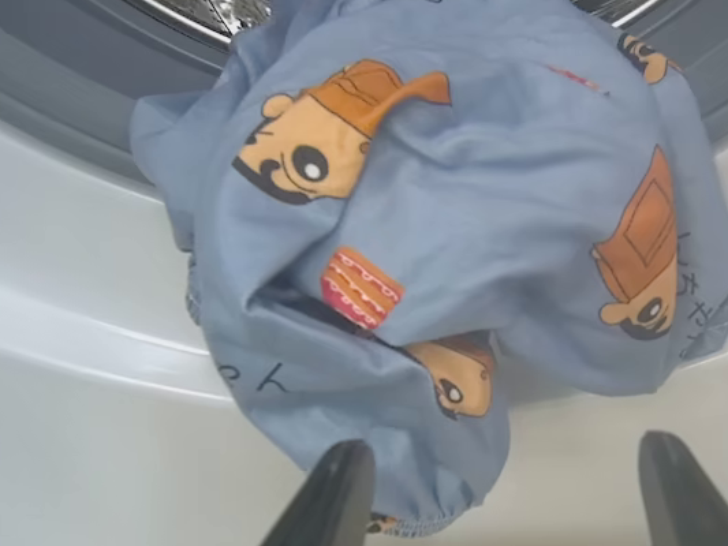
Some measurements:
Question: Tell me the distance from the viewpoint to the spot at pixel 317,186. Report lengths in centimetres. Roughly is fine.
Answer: 15 centimetres, roughly.

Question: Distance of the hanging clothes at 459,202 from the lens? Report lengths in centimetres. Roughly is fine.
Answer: 15 centimetres or so.

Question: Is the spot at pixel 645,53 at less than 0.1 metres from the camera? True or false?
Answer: False

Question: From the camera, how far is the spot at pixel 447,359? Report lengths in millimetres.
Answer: About 160 millimetres from the camera.

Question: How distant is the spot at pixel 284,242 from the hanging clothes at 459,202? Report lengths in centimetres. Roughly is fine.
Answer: roughly 4 centimetres

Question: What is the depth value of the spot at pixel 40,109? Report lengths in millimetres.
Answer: It's roughly 205 millimetres from the lens.

